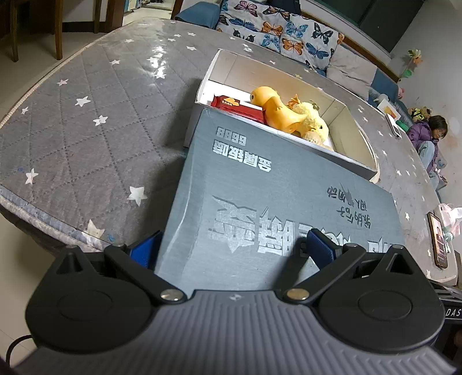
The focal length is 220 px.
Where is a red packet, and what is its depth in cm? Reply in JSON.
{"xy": [240, 108], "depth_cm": 29.5}
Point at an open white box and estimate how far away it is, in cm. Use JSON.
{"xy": [355, 127], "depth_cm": 34.1}
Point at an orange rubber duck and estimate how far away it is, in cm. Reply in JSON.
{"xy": [277, 111], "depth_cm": 30.3}
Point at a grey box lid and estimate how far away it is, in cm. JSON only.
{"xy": [277, 202], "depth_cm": 15.5}
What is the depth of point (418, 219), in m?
0.39
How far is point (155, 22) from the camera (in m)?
0.49
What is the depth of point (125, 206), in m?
0.19
